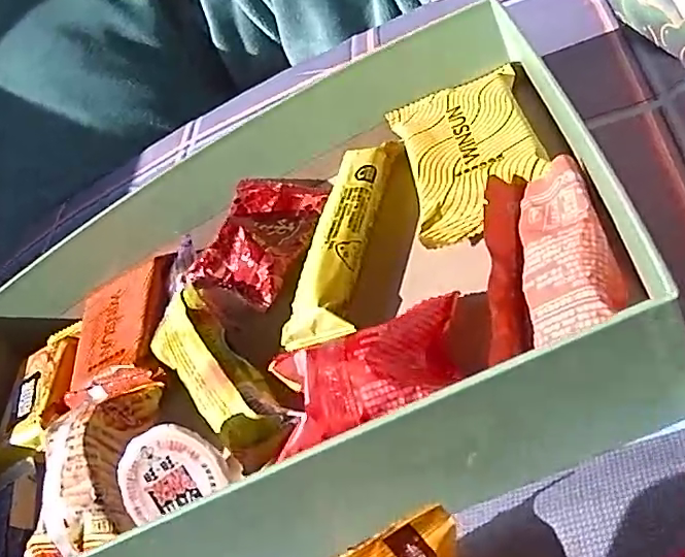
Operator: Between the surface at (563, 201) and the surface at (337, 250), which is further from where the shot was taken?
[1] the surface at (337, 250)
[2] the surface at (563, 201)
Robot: 1
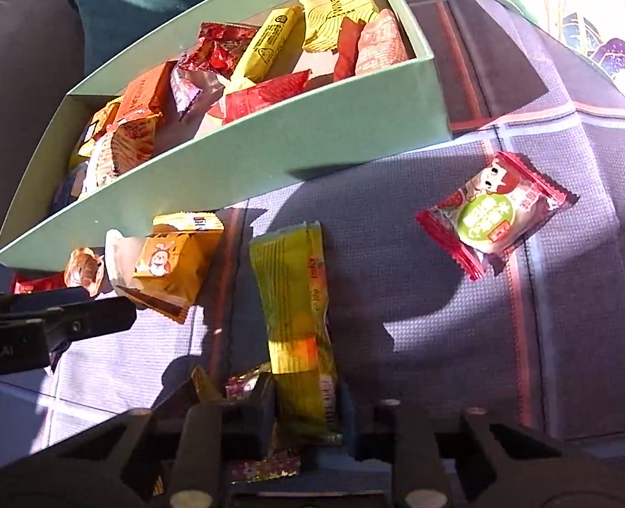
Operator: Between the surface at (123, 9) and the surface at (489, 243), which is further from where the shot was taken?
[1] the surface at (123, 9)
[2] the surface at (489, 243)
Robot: 1
